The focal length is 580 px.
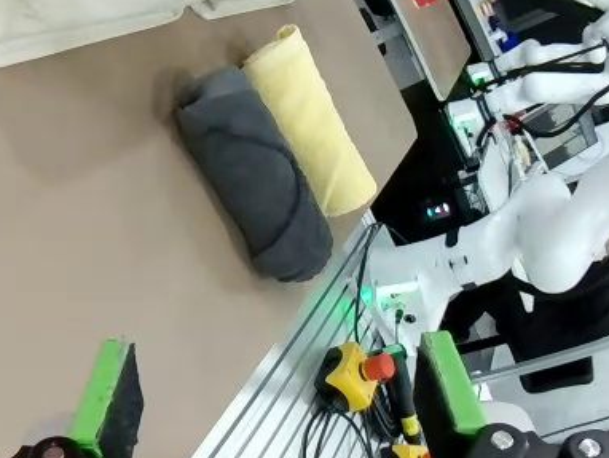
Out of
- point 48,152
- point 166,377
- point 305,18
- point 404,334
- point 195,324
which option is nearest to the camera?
point 48,152

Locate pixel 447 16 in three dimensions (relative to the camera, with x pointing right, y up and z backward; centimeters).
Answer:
(68.0, 98.5, -253.4)

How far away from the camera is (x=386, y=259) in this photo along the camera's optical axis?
1.080 metres

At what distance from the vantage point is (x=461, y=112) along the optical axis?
6.568ft

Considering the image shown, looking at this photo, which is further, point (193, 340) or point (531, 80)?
point (531, 80)

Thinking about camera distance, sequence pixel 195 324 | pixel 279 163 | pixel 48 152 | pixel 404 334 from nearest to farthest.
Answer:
pixel 48 152 < pixel 195 324 < pixel 279 163 < pixel 404 334

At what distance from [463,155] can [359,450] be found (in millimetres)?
1364

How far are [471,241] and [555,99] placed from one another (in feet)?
4.000

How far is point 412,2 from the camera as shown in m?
2.037

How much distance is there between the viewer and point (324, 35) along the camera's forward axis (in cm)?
88.8

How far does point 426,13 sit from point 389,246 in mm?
1404

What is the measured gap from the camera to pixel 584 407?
257.4 centimetres

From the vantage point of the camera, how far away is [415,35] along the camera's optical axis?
1.914m

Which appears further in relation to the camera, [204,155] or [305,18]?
[305,18]

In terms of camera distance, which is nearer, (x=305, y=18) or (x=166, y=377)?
(x=166, y=377)

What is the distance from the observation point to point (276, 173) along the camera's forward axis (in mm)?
507

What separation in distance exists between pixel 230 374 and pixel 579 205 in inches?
25.85

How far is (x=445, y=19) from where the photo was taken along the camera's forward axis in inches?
96.81

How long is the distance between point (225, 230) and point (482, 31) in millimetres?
3736

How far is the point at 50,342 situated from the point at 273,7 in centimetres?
58.0

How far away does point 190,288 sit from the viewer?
470mm

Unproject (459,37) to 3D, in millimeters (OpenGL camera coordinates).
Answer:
(761, 914, -2623)

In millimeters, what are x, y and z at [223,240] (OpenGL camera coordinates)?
(-74, -10, -527)
